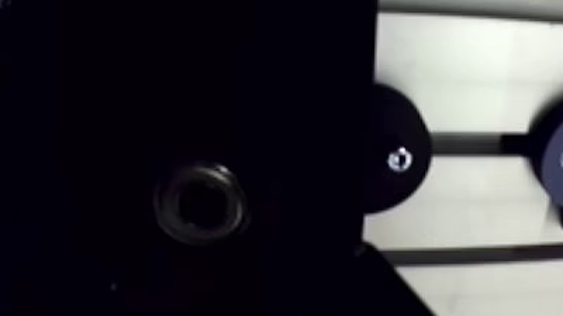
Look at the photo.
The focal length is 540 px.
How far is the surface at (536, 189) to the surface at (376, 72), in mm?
~80 mm.

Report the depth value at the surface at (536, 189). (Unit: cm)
~19 cm.

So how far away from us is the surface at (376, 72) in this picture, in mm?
~170 mm.

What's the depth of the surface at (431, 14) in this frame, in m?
~0.16 m.

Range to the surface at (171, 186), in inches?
~7 in.

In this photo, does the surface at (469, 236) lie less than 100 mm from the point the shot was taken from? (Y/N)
N.

